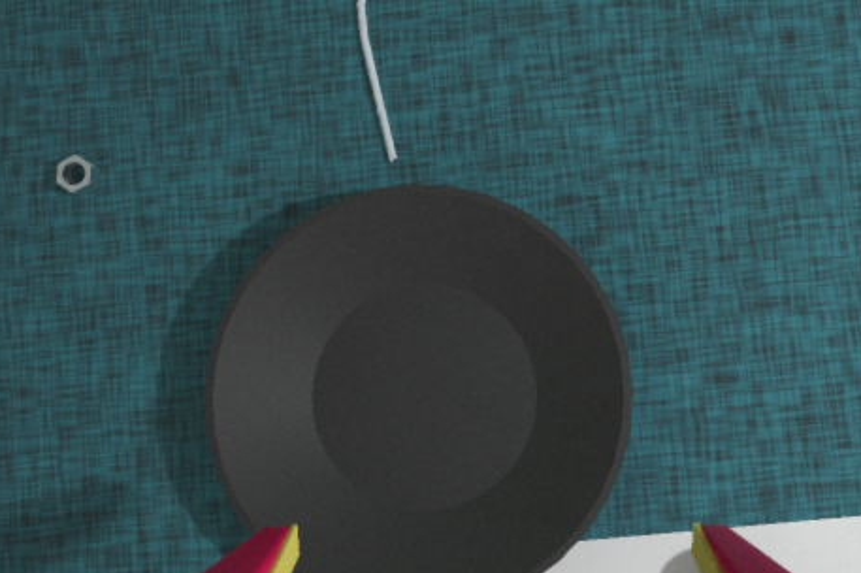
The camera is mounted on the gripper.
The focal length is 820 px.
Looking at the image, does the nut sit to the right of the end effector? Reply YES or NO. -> NO.
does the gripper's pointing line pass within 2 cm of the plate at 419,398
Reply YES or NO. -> NO.
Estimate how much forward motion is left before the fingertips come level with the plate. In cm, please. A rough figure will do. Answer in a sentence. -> Along the tool axis, the plate sits beyond the tool tip by 15 cm.
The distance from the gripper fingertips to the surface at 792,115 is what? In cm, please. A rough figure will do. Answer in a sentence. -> The surface at 792,115 is located 22 cm from the end effector's fingertips.
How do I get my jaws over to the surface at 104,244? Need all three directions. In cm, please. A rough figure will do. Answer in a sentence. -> For the tool tip to get to the surface at 104,244, move it 15 cm to the left, 3 cm up and 18 cm forward.
